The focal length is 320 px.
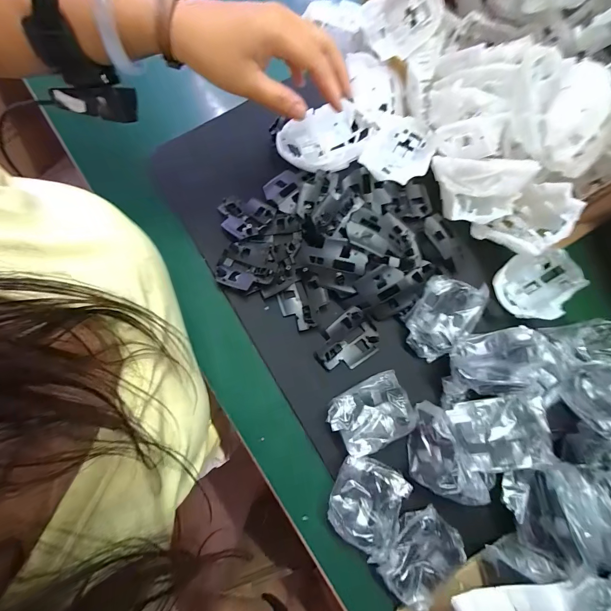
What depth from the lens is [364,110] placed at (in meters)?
0.36

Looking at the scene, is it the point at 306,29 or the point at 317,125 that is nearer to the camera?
the point at 306,29

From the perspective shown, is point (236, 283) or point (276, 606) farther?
point (276, 606)

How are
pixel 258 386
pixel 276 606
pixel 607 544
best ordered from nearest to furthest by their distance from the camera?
pixel 607 544 < pixel 258 386 < pixel 276 606

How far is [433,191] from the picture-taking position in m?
0.38

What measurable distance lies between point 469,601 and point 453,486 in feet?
0.24

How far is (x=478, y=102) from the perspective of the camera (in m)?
0.31

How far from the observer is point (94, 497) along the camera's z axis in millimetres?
189

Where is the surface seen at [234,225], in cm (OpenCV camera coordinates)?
(-8.2, -9.2, 36.6)

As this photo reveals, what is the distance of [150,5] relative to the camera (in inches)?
9.24

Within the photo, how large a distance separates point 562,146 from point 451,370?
22.7 centimetres

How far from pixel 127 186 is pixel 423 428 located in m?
0.45

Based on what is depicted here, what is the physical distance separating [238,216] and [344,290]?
15.1cm

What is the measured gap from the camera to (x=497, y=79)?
32.3 cm

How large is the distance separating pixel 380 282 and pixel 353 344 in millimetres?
71

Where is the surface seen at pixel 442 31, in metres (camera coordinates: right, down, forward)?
(0.158, -0.316, 0.367)

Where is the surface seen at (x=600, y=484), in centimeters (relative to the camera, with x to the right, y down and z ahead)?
(22.4, 13.6, 24.1)

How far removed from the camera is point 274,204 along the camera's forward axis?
36.1 centimetres

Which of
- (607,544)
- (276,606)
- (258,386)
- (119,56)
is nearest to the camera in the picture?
(607,544)

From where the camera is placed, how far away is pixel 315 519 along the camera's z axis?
0.999 ft

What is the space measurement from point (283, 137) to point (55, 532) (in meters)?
0.38

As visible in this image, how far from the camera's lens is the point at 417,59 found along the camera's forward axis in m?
0.37
